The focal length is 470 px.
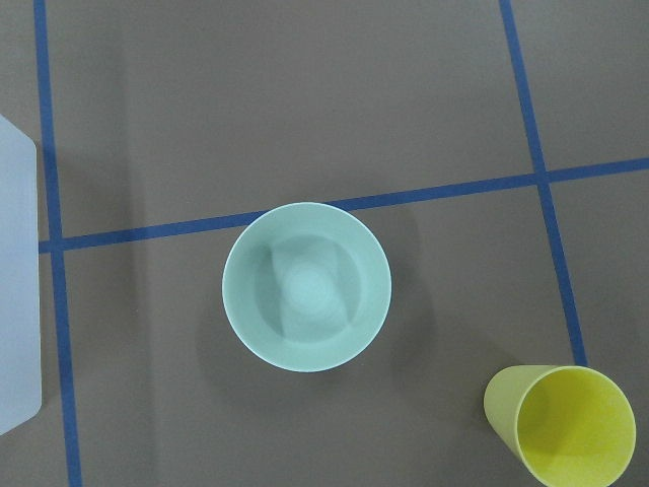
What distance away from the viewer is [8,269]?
0.33 m

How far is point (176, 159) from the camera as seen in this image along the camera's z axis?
0.38 m

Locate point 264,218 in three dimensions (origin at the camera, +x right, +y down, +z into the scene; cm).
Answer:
(-4.3, -2.0, 33.5)

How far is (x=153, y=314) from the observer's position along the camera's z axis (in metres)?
0.37

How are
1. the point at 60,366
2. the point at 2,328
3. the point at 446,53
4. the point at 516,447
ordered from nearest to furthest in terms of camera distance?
the point at 516,447 → the point at 2,328 → the point at 60,366 → the point at 446,53

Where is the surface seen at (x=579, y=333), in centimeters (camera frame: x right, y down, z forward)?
(20.1, 6.9, 37.3)

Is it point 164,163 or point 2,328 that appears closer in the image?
point 2,328

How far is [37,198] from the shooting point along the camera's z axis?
374 mm

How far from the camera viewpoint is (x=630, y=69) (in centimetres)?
40.1

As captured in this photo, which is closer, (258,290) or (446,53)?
(258,290)

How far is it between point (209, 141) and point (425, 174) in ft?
0.58

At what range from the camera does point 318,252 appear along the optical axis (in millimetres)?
374

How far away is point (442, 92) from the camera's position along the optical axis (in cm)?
39.4

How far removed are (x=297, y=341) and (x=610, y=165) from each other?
295 mm

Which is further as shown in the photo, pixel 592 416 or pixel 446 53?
pixel 446 53

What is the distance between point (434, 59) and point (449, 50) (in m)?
0.02

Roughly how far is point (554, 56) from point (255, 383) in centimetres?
36.7

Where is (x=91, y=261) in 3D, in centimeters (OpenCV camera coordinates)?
(-18.3, 1.2, 37.0)

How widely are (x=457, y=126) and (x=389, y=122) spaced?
0.186ft

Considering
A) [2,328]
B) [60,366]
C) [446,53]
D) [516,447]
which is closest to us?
[516,447]

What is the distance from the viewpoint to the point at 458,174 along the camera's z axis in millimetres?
386

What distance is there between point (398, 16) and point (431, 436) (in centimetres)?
34.4

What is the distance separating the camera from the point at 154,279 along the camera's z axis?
370 mm
